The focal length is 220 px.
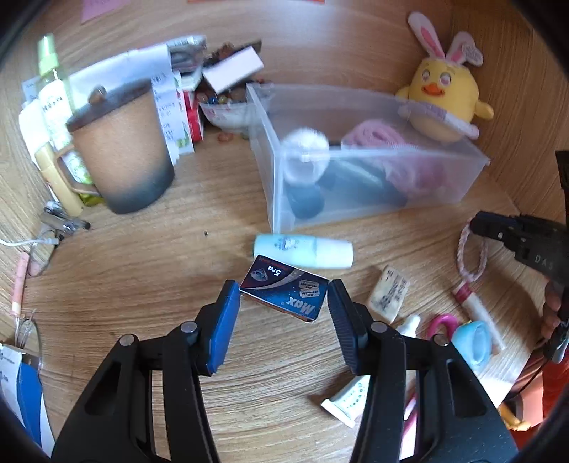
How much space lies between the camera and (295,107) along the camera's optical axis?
0.240 meters

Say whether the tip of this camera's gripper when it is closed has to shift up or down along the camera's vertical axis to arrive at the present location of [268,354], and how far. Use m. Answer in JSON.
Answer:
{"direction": "down", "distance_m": 0.040}

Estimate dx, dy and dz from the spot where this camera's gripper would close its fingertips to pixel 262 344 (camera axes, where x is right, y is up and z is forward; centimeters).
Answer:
(-1.4, -3.6, -0.9)

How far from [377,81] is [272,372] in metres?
0.484

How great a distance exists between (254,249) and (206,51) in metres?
0.305

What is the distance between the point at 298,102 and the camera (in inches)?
9.25

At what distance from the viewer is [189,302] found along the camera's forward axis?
0.135 meters

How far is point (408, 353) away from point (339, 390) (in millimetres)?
68

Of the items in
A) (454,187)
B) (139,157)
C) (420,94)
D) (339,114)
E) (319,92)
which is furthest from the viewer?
(420,94)

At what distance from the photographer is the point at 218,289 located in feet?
0.471

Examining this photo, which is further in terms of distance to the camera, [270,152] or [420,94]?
[420,94]

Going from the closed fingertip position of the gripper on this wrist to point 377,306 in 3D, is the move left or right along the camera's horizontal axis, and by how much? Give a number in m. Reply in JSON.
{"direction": "right", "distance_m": 0.061}

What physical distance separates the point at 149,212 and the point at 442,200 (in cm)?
31.7

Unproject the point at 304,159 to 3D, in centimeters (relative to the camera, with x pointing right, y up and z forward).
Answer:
(1.1, 4.0, 11.8)

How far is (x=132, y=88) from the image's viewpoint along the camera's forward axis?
0.118m

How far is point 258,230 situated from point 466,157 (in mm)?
216

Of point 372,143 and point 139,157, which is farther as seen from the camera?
point 372,143

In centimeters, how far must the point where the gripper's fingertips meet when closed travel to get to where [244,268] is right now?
3.8

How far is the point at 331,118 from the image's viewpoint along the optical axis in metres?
0.260

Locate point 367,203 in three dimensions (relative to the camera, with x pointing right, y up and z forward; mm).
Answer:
(70, 23, 175)

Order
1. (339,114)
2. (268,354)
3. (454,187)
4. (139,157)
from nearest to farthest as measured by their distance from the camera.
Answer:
(268,354), (139,157), (454,187), (339,114)

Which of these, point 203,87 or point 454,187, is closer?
point 454,187

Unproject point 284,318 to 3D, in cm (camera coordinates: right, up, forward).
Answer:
(0.0, -5.7, 13.4)

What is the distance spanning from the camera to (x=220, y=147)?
257mm

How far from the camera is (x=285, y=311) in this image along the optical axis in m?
0.114

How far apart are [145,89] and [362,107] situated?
0.260m

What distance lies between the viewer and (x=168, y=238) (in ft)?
0.550
